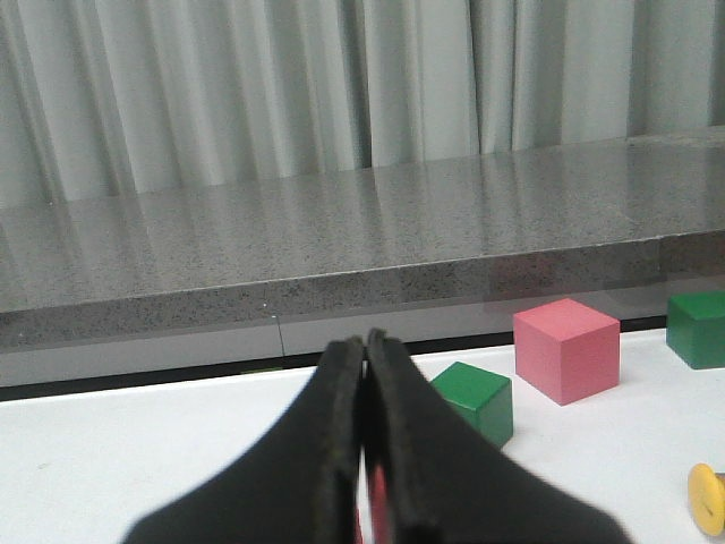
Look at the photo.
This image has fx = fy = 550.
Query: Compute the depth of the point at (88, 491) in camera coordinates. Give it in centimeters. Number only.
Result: 42.5
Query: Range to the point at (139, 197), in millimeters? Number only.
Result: 1093
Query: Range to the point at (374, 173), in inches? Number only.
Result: 40.2
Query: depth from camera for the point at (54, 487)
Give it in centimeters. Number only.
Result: 43.3
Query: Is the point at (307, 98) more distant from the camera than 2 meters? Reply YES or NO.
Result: NO.
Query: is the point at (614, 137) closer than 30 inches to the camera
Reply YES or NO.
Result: NO.
